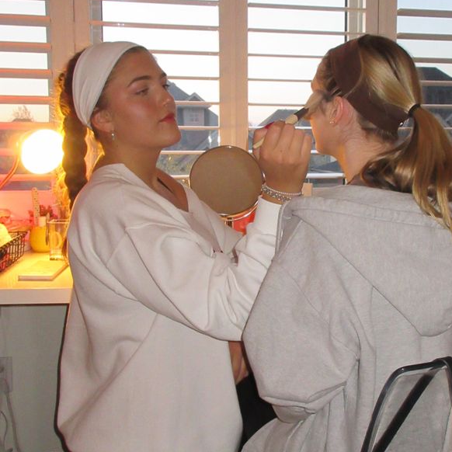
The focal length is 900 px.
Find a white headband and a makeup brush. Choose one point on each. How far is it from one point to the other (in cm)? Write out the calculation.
White headband: pixel (95, 75), depth ≈ 172.9 cm
Makeup brush: pixel (298, 113), depth ≈ 165.4 cm
Difference in the image plane ≈ 39.8 cm
Depth difference = 172.9 - 165.4 = 7.5 cm
Distance = sqrt(difference in the image plane^2 + depth difference^2) = sqrt(39.8^2 + 7.5^2) = 40.5 cm
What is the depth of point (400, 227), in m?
1.384
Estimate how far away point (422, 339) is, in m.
1.417
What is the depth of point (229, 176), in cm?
219.4
